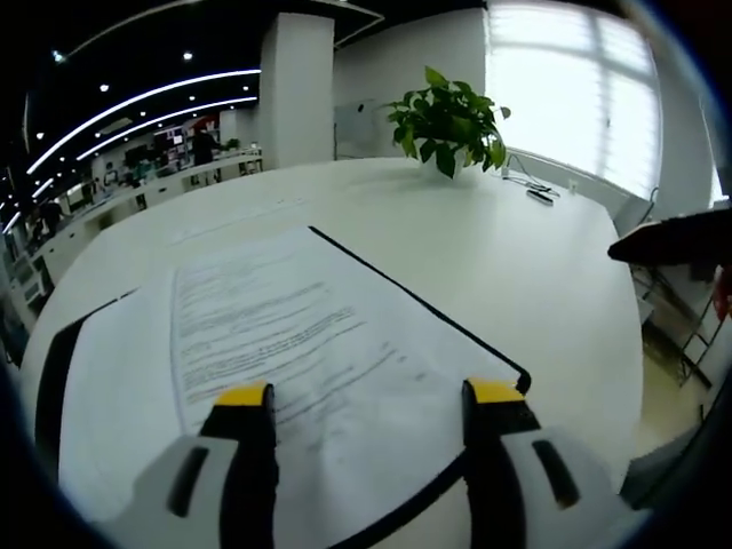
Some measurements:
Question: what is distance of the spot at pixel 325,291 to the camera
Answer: approx. 0.194 metres

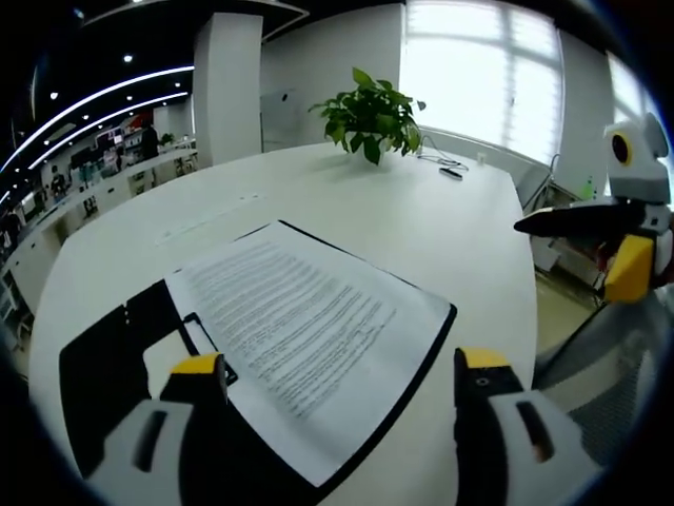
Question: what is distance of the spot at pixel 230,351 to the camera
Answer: approx. 0.165 metres

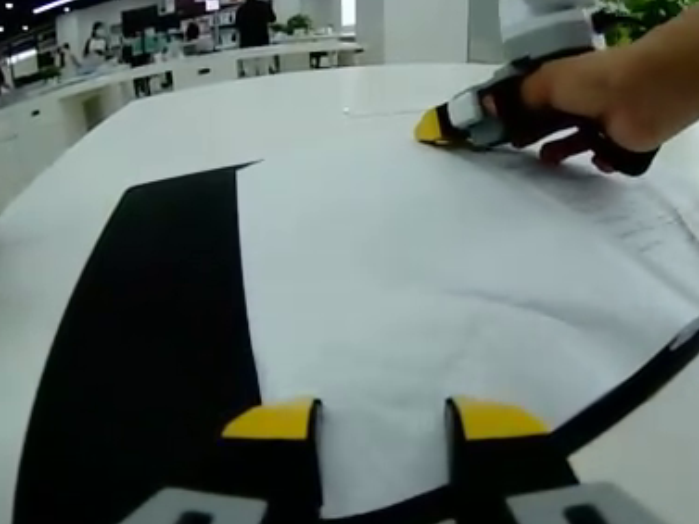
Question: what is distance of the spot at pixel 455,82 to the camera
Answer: approx. 0.709 metres

